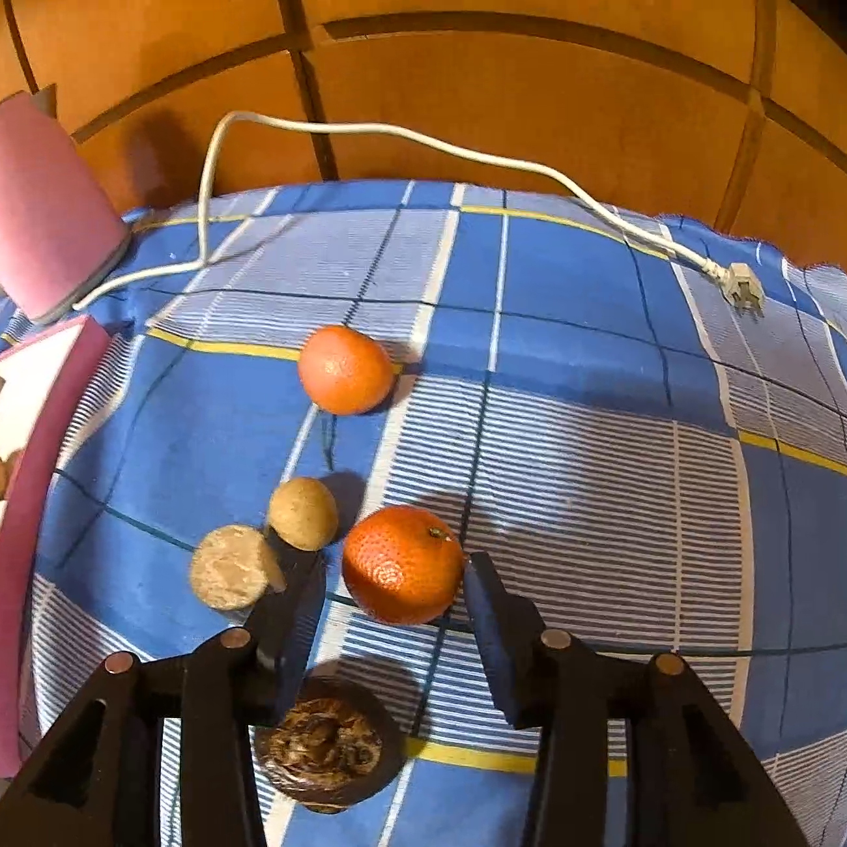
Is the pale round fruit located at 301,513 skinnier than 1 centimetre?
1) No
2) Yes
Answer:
1
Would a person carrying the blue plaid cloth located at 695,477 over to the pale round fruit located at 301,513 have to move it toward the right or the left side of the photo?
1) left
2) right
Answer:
1
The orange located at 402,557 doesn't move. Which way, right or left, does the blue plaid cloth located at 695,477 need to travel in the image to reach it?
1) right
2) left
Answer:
2
